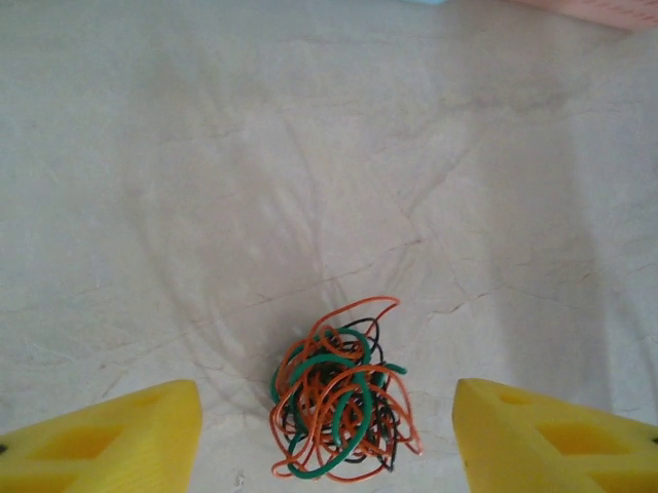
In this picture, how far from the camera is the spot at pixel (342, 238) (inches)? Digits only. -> 8.4
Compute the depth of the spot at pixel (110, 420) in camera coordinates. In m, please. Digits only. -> 0.071
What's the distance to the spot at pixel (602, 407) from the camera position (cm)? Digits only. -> 34.3
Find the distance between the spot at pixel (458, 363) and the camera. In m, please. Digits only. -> 0.260
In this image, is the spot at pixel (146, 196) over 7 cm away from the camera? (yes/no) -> yes
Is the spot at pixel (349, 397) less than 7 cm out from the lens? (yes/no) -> no
